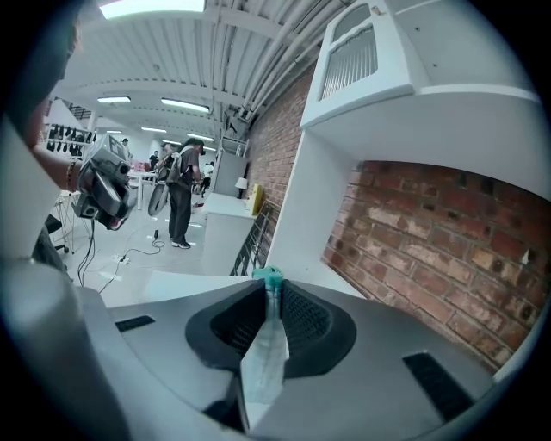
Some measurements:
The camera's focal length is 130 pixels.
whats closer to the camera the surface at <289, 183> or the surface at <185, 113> the surface at <289, 183>
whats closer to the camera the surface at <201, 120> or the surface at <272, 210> the surface at <272, 210>
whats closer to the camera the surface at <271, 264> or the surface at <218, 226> the surface at <271, 264>
